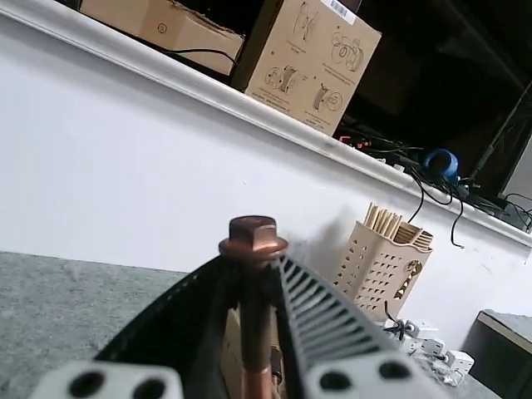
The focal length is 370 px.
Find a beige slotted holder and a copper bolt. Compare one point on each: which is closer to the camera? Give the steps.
Beige slotted holder: at (379, 269), depth ≈ 57.8 cm
Copper bolt: at (253, 244), depth ≈ 12.2 cm
Comparison: 12.2 < 57.8
Closer: copper bolt
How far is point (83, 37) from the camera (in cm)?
36.1
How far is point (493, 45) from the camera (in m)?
0.879
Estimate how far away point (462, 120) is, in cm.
92.3
